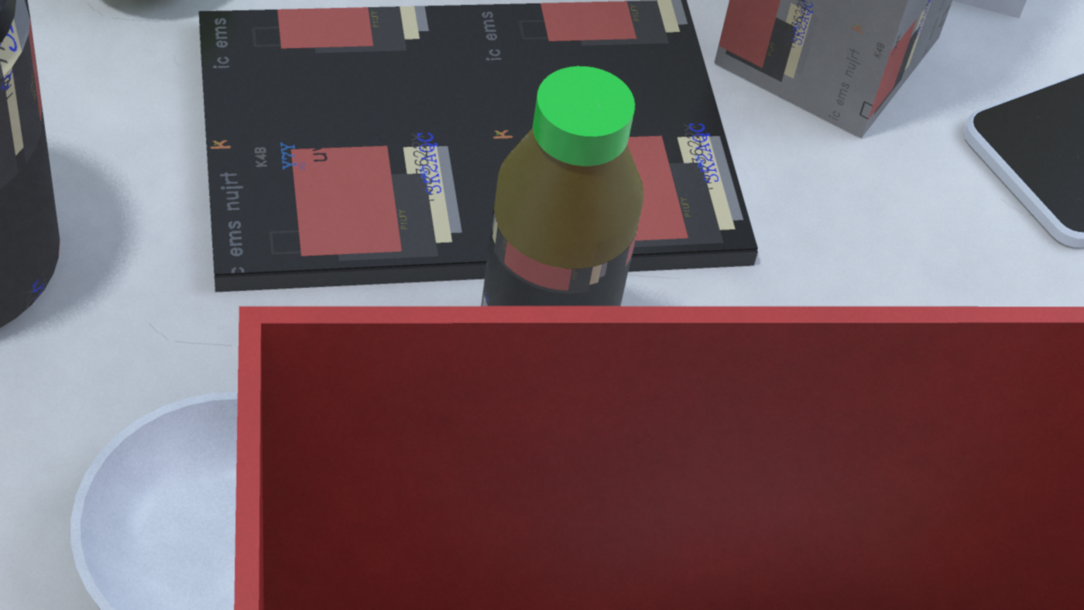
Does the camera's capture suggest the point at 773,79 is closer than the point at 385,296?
No

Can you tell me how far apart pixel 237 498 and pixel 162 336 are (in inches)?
12.08

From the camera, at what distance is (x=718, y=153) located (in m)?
0.746

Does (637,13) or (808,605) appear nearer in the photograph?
(808,605)

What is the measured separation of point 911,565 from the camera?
19.98 inches

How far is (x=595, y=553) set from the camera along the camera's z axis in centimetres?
48.9

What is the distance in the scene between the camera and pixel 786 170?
0.757m

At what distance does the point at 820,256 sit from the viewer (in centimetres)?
73.0

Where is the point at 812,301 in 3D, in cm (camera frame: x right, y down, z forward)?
(10.0, -0.1, 71.6)

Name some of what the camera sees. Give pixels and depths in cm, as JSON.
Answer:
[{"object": "book", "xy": [431, 131], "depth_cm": 73.7}]

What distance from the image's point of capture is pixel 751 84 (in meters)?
0.785

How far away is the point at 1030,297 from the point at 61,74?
1.251 feet

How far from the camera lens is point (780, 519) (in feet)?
1.588

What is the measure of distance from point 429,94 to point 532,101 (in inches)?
1.58

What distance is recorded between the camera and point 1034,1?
83.7 cm

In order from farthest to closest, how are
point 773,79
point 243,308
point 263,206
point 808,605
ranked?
point 773,79, point 263,206, point 808,605, point 243,308

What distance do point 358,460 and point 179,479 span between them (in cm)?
19.9

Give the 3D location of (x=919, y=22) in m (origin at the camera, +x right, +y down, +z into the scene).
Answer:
(0.148, -0.111, 0.757)
